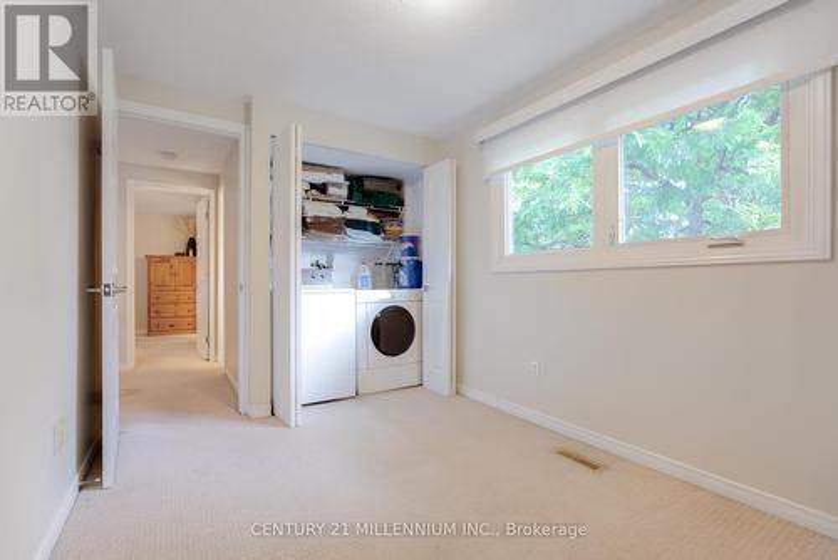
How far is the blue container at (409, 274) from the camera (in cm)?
379.9
